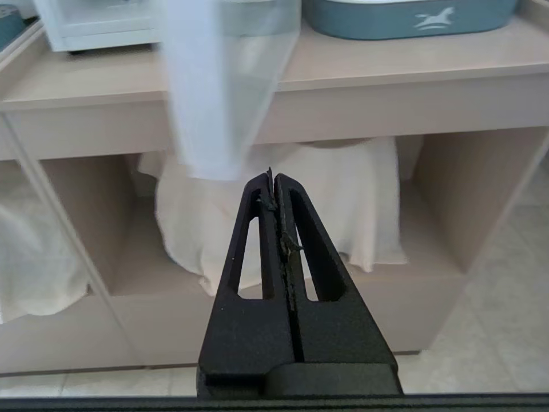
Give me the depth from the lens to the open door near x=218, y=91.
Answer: Approximately 260 mm.
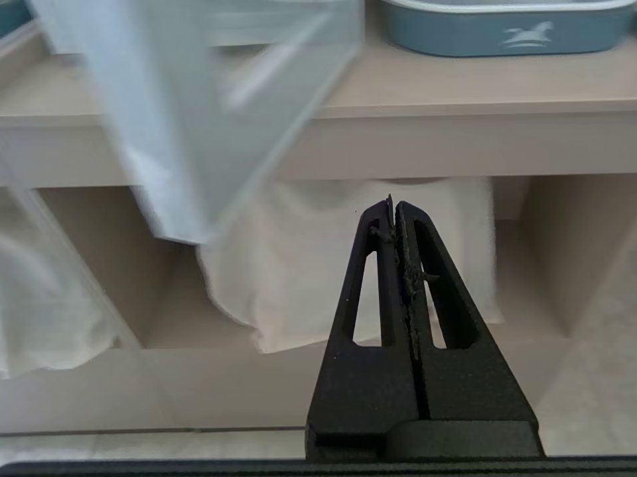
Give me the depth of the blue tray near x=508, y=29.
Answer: Approximately 502 mm.
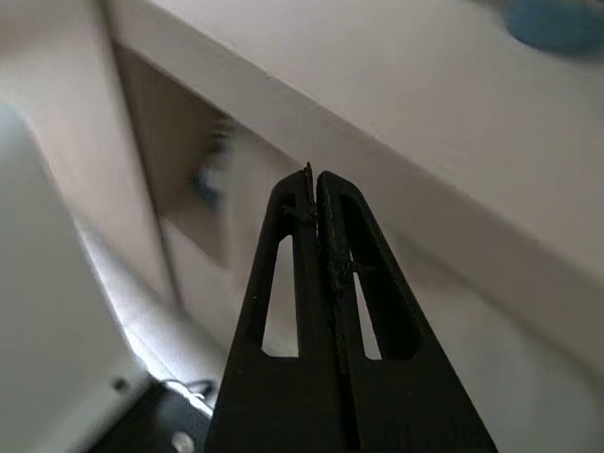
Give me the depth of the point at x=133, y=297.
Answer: Approximately 1402 mm.
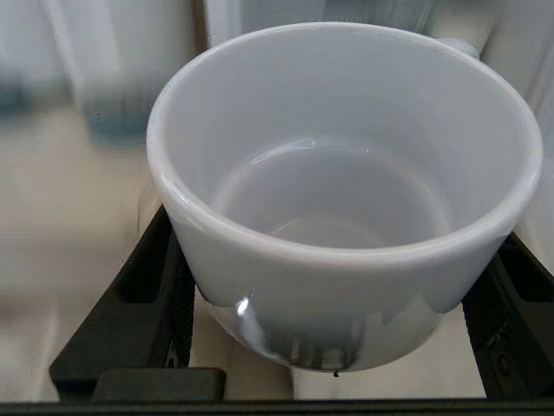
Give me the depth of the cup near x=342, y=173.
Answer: Approximately 124 mm.
